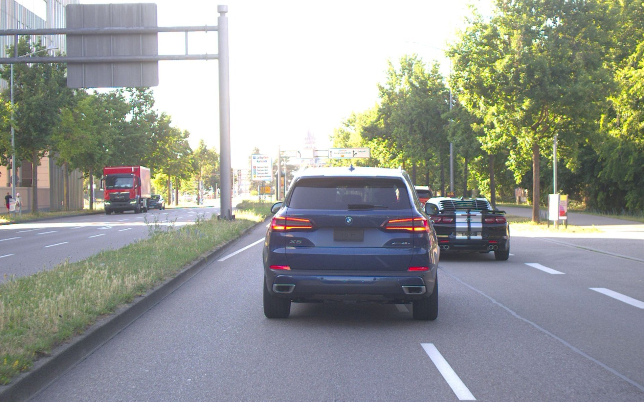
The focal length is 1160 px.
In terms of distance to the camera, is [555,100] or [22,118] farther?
[22,118]

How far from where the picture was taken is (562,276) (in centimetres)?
2045

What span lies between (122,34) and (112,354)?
32.3 m

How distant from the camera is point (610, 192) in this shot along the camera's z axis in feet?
193

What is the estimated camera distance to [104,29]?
41.2 meters

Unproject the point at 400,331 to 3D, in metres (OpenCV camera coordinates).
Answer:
(0.83, 1.38, 12.27)

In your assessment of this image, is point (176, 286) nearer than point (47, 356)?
No

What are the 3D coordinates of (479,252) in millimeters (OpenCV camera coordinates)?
(3174, 1027, 23370)

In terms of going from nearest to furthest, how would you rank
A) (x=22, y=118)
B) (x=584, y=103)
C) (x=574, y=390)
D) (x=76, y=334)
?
(x=574, y=390) < (x=76, y=334) < (x=584, y=103) < (x=22, y=118)

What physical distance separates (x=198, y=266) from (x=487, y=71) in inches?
981

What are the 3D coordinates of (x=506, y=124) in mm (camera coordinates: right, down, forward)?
(7238, -2989, 45421)

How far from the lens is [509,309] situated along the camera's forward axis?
14676 mm

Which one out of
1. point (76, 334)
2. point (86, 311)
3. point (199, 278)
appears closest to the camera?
point (76, 334)

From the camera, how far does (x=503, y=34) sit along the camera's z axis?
4280 centimetres

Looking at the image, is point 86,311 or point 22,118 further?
point 22,118

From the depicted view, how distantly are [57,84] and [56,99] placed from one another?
5.59 m

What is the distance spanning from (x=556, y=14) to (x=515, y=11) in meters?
1.58

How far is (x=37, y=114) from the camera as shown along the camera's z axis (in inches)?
2767

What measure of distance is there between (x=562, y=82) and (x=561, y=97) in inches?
25.8

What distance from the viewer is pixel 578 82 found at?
42.8 meters

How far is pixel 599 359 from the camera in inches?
403

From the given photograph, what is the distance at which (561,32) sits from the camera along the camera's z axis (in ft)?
137

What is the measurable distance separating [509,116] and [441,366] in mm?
34984
